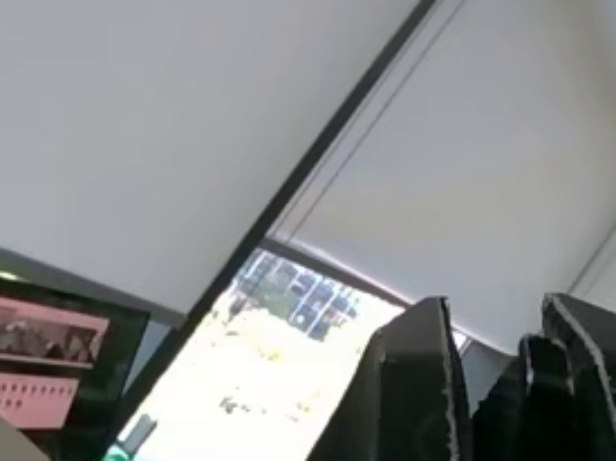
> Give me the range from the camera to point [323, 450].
It's roughly 7.1 cm from the lens.
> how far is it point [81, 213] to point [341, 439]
Looks like 94.2 cm.
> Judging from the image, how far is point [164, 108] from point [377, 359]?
I'd say 94.1 cm.
